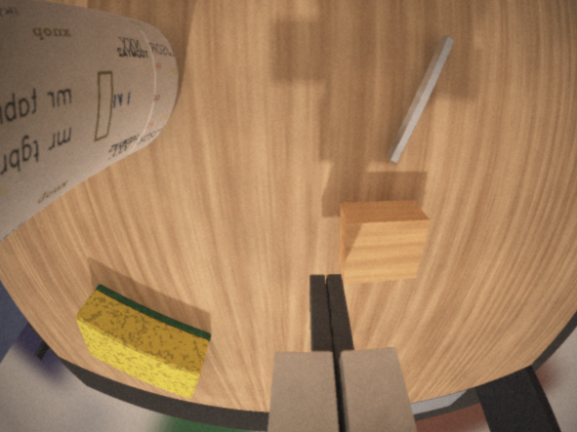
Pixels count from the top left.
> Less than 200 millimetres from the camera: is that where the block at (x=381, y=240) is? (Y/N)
Y
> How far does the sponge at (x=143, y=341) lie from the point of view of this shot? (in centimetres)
Estimated at 14.6 centimetres.
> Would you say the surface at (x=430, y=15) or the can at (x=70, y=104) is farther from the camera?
It's the surface at (x=430, y=15).
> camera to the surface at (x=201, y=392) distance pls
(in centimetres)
About 25.0 centimetres from the camera.
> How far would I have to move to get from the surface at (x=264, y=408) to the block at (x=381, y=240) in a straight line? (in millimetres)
roughly 289 millimetres
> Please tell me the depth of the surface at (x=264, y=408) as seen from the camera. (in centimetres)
The depth is 26.2 centimetres.
